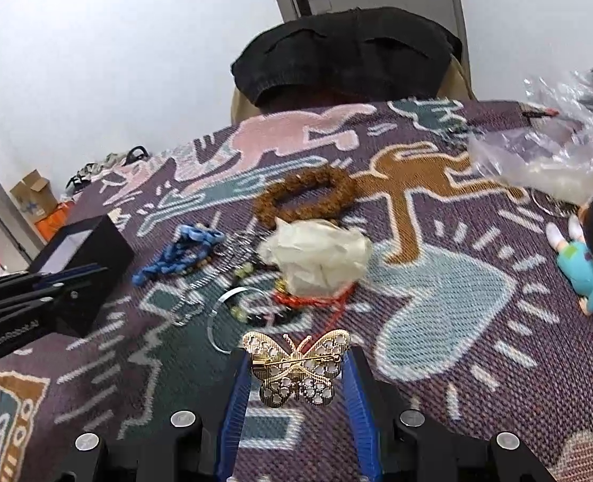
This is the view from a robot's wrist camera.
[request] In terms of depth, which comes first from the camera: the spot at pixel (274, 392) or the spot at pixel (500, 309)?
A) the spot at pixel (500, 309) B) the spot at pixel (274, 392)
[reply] B)
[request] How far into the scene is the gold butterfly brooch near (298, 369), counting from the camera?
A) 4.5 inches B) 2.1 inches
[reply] A)
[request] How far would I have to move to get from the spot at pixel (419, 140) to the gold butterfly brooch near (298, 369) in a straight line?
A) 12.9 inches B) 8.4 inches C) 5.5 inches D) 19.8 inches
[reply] A)
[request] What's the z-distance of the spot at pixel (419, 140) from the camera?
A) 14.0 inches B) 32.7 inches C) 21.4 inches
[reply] A)
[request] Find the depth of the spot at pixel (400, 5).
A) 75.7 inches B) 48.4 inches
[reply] B)
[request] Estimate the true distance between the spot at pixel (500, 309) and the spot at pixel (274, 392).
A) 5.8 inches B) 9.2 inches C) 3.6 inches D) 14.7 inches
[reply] A)
